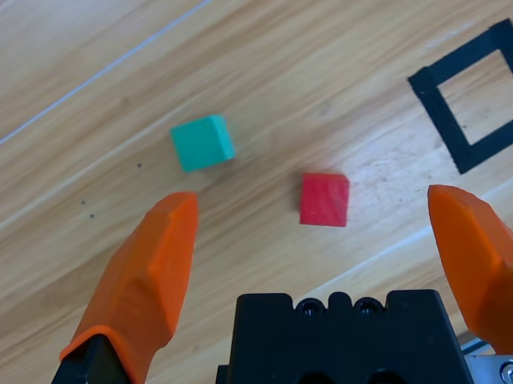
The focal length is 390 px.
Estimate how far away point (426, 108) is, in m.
0.354
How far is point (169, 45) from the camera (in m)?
0.355
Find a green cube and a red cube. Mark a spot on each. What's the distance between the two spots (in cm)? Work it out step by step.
Green cube: pixel (202, 143), depth: about 32.6 cm
Red cube: pixel (325, 199), depth: about 33.0 cm
Difference in the image plane: about 11.3 cm
Depth difference = 33.0 - 32.6 = 0.4 cm
Distance = sqrt(difference in the image plane^2 + depth difference^2) = sqrt(11.3^2 + 0.4^2) = 11.3 cm
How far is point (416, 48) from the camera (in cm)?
34.7
